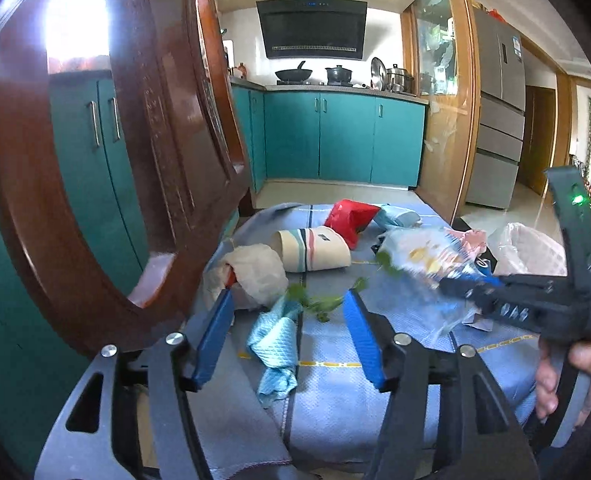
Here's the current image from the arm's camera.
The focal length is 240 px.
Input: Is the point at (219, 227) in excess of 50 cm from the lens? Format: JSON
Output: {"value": false}
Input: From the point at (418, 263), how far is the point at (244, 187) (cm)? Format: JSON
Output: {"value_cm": 29.6}
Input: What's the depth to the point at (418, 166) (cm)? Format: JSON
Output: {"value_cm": 170.2}
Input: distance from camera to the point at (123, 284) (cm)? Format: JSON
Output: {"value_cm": 42.5}
